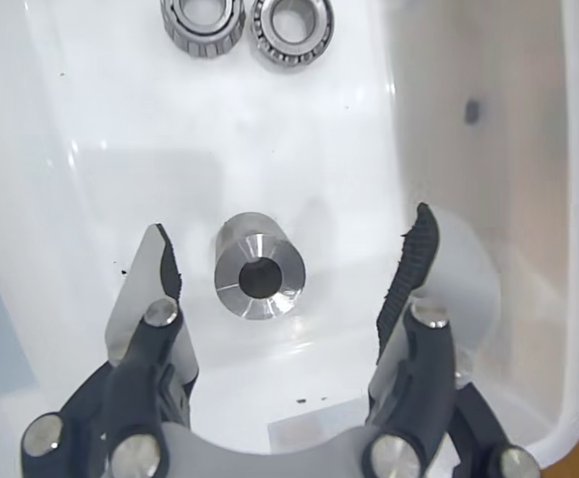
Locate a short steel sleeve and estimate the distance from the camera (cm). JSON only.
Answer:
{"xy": [259, 277], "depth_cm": 14.1}

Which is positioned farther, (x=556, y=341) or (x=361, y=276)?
(x=361, y=276)

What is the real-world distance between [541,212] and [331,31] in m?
0.116

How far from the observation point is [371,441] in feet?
0.202

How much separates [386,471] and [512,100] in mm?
122

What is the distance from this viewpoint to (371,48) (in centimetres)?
17.2

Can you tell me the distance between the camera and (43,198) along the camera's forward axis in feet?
0.536

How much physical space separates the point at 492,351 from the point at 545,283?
51mm

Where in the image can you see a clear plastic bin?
[577,161]

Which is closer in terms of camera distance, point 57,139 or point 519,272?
point 519,272

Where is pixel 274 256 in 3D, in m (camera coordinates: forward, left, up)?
(0.139, 0.007, -0.007)

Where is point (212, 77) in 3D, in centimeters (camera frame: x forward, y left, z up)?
(16.3, 3.9, 7.9)

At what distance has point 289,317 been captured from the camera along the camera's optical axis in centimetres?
20.4

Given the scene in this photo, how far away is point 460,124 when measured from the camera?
0.145 metres

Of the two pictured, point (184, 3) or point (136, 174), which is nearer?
point (184, 3)

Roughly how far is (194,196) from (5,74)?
102 millimetres

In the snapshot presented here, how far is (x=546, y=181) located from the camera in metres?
0.113

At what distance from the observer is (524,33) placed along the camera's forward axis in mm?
105

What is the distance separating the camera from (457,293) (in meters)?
0.088
